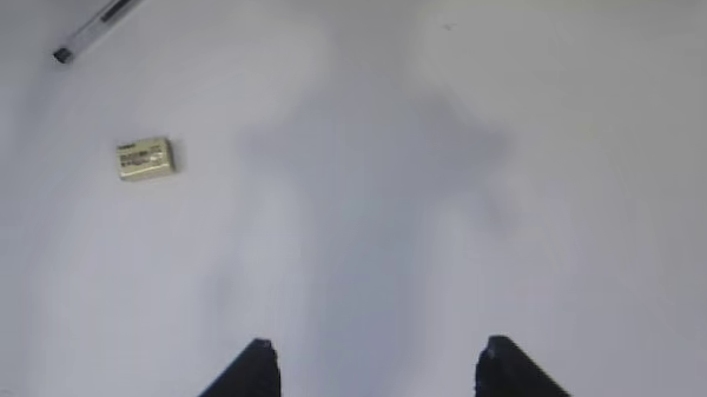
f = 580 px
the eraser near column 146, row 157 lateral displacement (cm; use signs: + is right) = -13.9
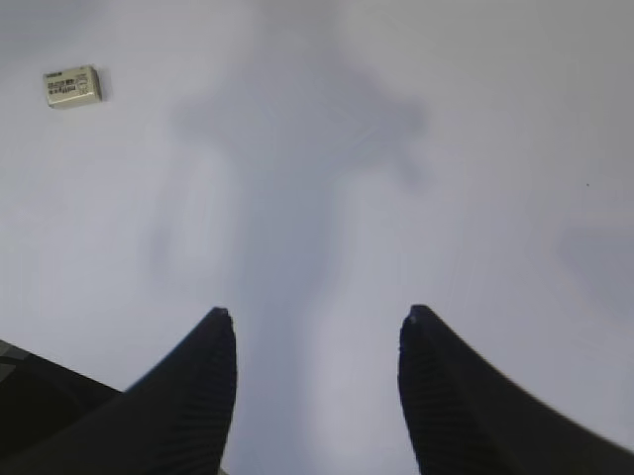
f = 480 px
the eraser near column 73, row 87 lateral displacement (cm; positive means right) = -15.6
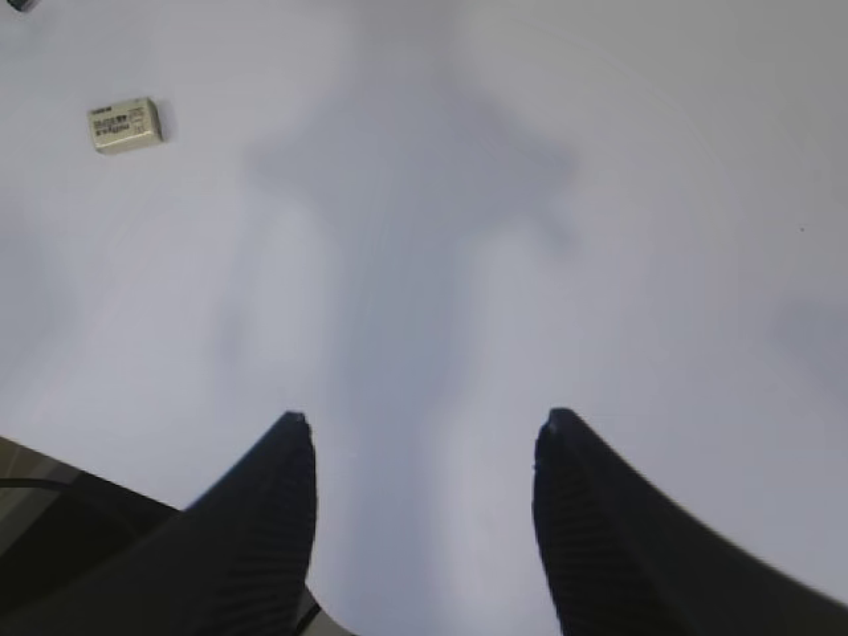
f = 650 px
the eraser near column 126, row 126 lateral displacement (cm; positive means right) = -14.7
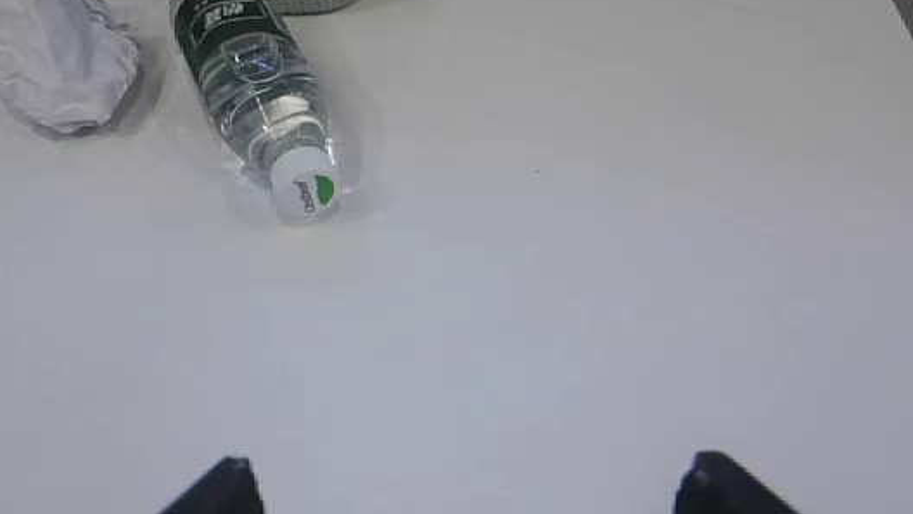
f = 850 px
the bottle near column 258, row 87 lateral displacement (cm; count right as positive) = -9.8
